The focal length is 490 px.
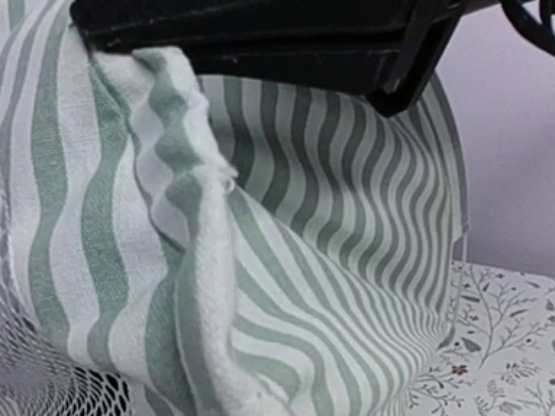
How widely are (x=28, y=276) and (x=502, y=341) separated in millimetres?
536

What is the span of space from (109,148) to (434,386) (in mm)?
452

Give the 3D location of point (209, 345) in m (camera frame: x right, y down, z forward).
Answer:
(-0.012, 0.024, 0.083)

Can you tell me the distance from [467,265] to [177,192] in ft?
2.277

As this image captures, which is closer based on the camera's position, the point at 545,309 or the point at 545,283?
the point at 545,309

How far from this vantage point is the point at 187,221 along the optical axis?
97 millimetres

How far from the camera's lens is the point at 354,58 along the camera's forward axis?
0.121m

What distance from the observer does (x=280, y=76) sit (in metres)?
0.120

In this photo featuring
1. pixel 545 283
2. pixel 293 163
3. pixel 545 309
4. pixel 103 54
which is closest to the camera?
pixel 103 54

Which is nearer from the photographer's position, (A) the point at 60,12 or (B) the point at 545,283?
(A) the point at 60,12

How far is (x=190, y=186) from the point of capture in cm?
9.6

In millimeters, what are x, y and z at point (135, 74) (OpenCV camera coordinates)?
(-31, -29, 103)

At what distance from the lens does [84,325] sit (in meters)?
0.105

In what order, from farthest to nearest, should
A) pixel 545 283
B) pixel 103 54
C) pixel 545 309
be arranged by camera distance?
pixel 545 283 → pixel 545 309 → pixel 103 54

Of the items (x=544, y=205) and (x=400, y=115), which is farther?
(x=544, y=205)

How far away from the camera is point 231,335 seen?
0.286 feet

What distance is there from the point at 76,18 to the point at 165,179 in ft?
0.143

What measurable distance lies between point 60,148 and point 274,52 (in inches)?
2.19

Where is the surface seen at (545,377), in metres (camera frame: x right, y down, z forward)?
(0.279, 0.177, 0.443)

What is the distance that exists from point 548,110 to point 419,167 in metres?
0.550

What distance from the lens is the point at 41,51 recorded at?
11.2 centimetres

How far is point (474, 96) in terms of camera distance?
26.58 inches

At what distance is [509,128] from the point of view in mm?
660
